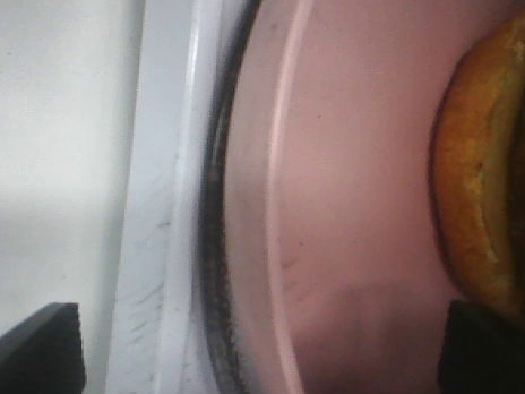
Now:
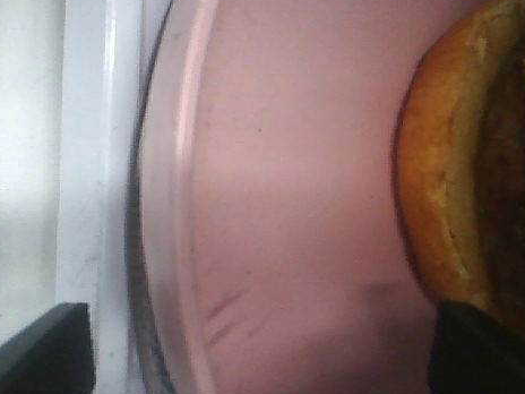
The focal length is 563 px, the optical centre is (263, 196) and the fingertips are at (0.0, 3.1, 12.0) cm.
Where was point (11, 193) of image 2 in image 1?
[84, 183]
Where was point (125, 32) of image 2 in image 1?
[207, 24]
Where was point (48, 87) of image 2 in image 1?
[118, 77]
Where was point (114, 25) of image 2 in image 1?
[199, 18]
